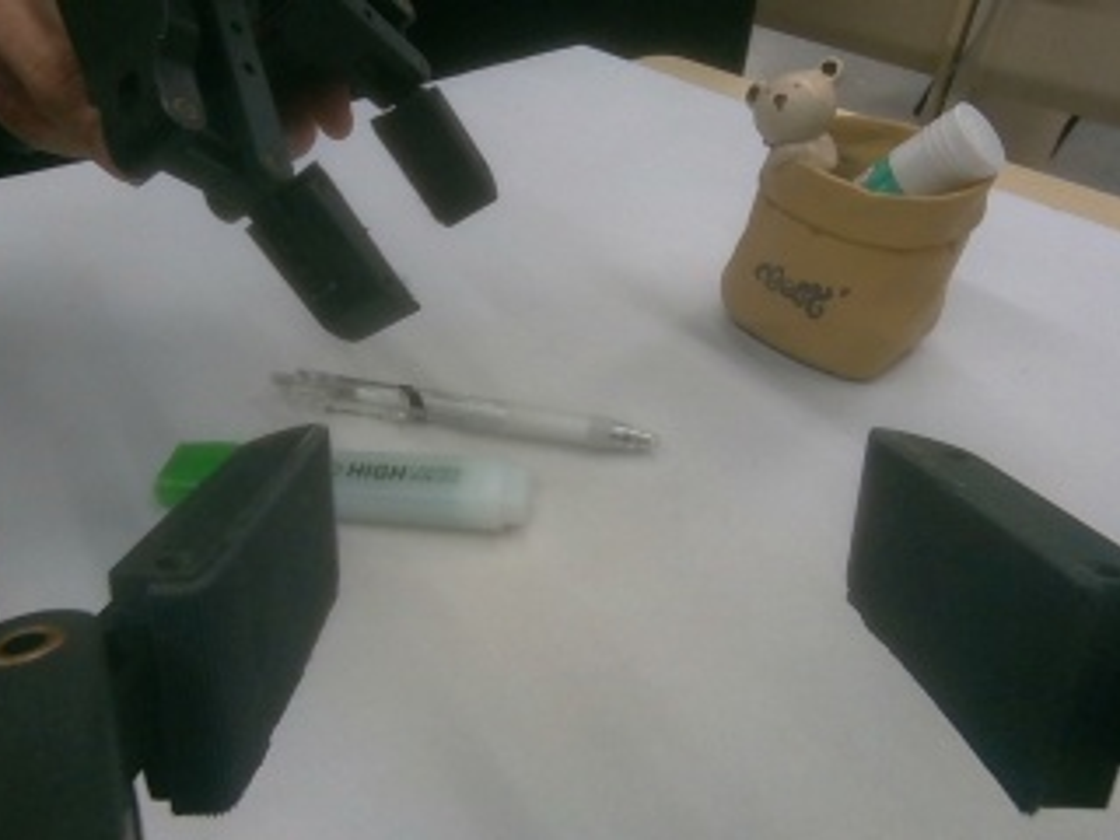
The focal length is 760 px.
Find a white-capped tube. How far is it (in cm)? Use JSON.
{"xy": [939, 148], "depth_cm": 24.8}
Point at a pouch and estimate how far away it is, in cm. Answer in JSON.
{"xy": [852, 264], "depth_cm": 26.6}
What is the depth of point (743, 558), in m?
0.23
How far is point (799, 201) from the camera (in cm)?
26.9
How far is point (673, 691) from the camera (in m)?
0.20
